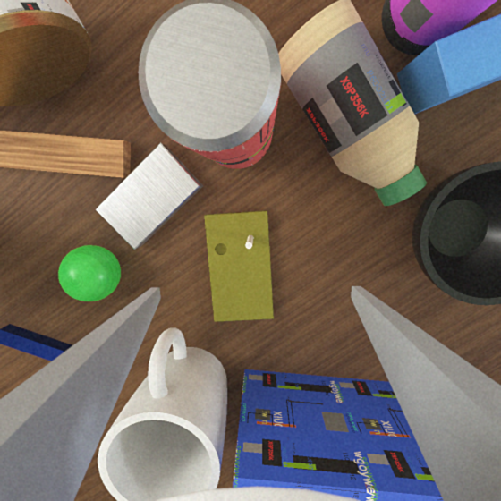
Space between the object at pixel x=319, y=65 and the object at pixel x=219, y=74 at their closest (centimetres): 2
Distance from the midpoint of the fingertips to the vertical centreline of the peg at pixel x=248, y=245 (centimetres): 1
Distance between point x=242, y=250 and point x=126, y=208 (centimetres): 9
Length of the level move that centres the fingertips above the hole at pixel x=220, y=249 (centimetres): 3
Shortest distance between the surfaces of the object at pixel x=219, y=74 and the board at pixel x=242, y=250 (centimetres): 3
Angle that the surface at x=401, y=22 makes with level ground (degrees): 90
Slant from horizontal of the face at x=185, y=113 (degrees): 0
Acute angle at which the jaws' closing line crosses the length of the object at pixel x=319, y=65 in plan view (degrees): 57
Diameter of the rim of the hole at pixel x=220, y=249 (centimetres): 1
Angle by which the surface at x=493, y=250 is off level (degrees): 47
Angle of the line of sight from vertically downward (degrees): 11
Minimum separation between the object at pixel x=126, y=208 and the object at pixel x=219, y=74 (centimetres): 2
